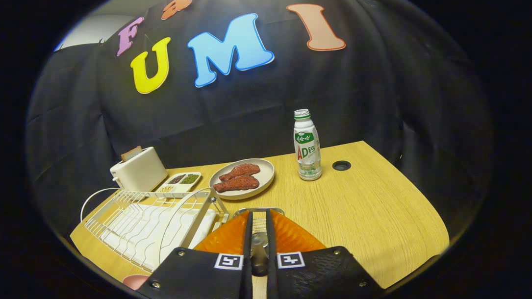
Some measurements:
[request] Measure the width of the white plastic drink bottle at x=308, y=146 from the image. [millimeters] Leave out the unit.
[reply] 58
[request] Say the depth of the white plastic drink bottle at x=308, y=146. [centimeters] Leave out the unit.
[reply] 34.4
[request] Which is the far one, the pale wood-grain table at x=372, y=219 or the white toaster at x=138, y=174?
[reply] white toaster
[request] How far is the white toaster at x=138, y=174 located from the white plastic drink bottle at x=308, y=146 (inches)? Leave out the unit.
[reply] 22.3
